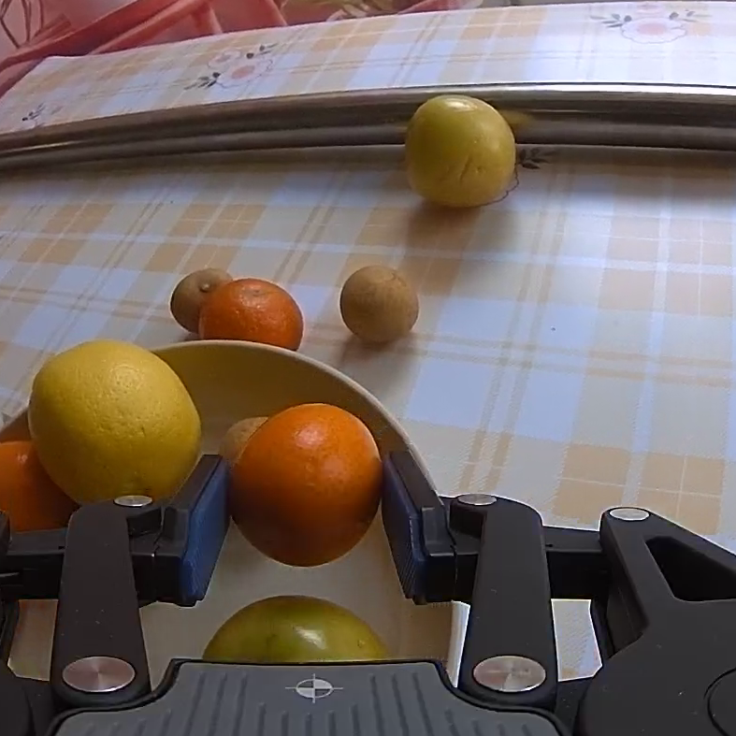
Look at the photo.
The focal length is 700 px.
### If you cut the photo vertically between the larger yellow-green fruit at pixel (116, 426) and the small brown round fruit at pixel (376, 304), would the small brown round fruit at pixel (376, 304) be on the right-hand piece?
yes

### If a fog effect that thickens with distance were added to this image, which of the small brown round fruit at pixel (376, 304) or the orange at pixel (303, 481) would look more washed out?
the small brown round fruit

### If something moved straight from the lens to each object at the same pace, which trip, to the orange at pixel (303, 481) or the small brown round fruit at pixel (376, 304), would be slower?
the small brown round fruit

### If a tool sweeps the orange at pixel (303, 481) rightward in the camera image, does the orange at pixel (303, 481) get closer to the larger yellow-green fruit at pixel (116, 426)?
no

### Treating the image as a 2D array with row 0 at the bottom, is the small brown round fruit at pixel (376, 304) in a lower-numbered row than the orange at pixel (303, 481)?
no

